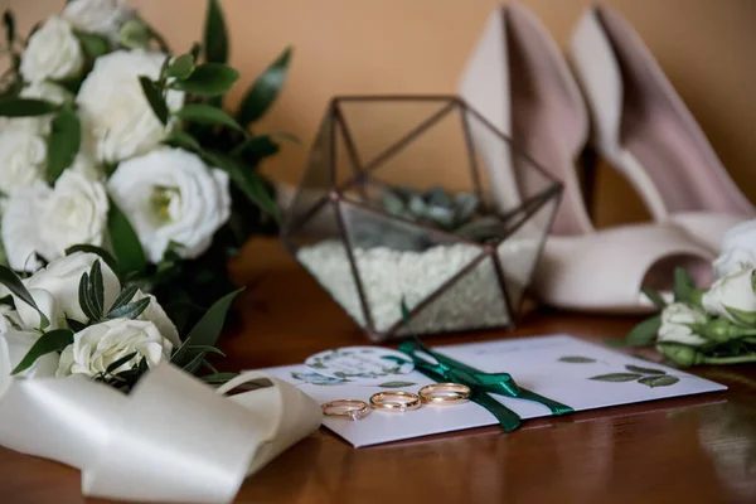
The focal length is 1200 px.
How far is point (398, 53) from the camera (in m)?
0.874
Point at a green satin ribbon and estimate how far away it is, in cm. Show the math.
Location: (479, 384)
Endpoints: (400, 348), (570, 412)
Size in pixels = √((570 − 400)² + (412 − 348)²) = 182 px
Real size ≈ 7.6 cm
Distance from the camera = focal length × real size / size in pixels = 1200 × 7.6 / 182 = 50.1 cm
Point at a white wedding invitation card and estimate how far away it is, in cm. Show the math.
Location: (517, 358)
Endpoints: (263, 369), (725, 388)
Size in pixels = √((725 − 263)² + (388 − 369)²) = 462 px
Real size ≈ 20.3 cm
Distance from the camera = focal length × real size / size in pixels = 1200 × 20.3 / 462 = 52.7 cm
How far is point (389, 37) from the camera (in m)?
0.870
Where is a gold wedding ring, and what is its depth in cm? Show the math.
Location: (395, 401)
Endpoints: (371, 401), (418, 402)
Size in pixels = √((418 − 371)² + (402 − 401)²) = 47 px
Real size ≈ 1.9 cm
Distance from the camera = focal length × real size / size in pixels = 1200 × 1.9 / 47 = 48.5 cm
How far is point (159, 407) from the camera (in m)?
0.398
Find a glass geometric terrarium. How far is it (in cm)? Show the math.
Location: (420, 214)
Endpoints: (306, 169), (536, 262)
Size in pixels = √((536 − 306)² + (262 − 169)²) = 248 px
Real size ≈ 13.7 cm
Distance from the camera = focal length × real size / size in pixels = 1200 × 13.7 / 248 = 66.3 cm
